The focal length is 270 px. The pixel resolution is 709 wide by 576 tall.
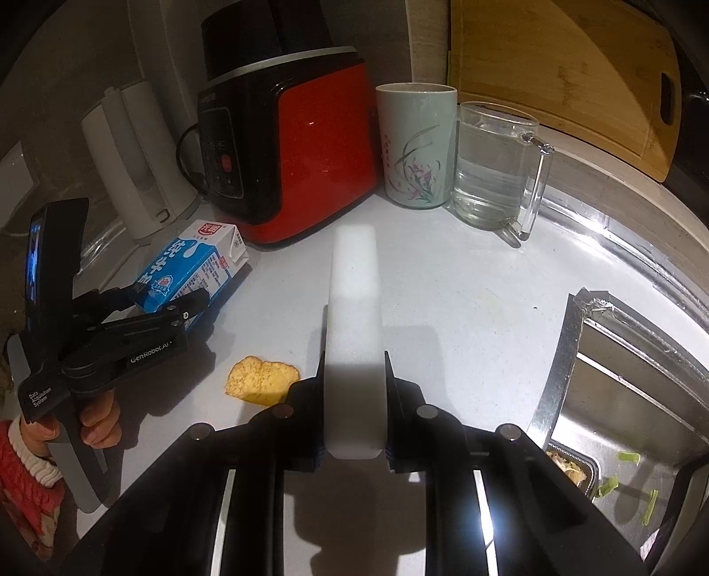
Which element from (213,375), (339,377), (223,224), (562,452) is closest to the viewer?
(339,377)

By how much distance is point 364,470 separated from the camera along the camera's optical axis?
0.139 metres

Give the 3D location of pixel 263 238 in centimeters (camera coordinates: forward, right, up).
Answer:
(26.3, -9.1, 5.3)

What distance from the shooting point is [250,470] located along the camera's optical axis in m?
0.052

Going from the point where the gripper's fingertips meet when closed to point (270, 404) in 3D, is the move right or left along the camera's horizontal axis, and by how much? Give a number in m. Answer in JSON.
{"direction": "left", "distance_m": 0.058}

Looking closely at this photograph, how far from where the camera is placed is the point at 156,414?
0.169 metres

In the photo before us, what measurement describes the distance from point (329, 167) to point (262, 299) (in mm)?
146

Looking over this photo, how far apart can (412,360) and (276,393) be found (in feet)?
0.314

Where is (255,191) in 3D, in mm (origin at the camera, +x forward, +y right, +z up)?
(231, -91, 93)

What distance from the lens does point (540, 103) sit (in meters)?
0.254

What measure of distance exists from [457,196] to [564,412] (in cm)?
24.3

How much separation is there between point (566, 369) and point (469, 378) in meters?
0.086

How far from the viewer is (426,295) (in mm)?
220

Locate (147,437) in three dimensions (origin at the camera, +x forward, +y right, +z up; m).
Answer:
(0.154, -0.172, -0.122)

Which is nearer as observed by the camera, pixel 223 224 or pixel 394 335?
pixel 394 335

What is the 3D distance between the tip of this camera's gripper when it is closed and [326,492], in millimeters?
87

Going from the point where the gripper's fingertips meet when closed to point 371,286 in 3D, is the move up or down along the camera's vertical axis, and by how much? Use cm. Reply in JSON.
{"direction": "up", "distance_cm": 3.9}

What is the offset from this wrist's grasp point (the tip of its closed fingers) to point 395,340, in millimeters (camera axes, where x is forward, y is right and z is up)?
(67, 29, 0)

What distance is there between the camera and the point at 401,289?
0.743 ft

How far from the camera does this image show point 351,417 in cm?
7.6

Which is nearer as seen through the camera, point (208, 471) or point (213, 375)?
point (208, 471)

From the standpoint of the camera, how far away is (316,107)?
21.0 centimetres

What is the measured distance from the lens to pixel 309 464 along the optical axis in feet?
0.214

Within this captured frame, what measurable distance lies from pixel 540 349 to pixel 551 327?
0.086 ft

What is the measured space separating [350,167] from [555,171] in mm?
243

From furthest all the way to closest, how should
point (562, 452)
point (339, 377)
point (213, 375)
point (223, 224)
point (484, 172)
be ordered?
point (484, 172) > point (223, 224) > point (213, 375) > point (562, 452) > point (339, 377)

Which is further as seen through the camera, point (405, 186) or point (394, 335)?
point (405, 186)
